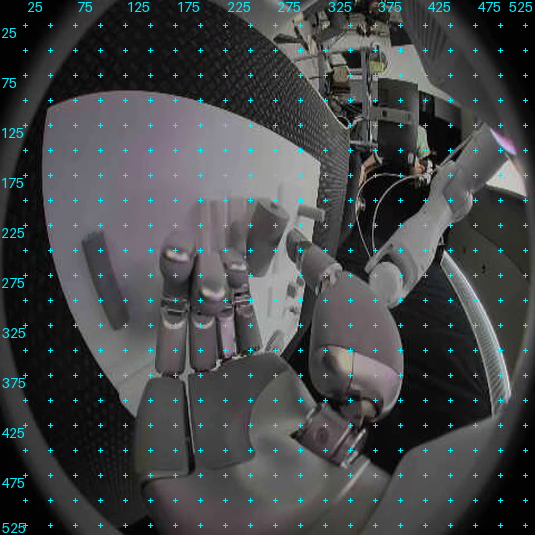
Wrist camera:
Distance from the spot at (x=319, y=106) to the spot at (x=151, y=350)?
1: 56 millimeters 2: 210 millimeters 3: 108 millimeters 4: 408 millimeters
4
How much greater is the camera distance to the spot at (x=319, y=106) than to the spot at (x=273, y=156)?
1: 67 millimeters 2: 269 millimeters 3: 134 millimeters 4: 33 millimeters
1
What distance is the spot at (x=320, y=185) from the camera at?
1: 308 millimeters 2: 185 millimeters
1
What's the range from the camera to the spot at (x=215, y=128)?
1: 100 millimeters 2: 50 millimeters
1
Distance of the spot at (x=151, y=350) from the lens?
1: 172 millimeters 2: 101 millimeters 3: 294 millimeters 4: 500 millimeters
2
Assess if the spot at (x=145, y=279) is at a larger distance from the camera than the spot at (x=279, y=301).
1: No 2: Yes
1
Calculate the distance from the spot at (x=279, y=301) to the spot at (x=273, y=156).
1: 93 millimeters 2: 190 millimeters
2
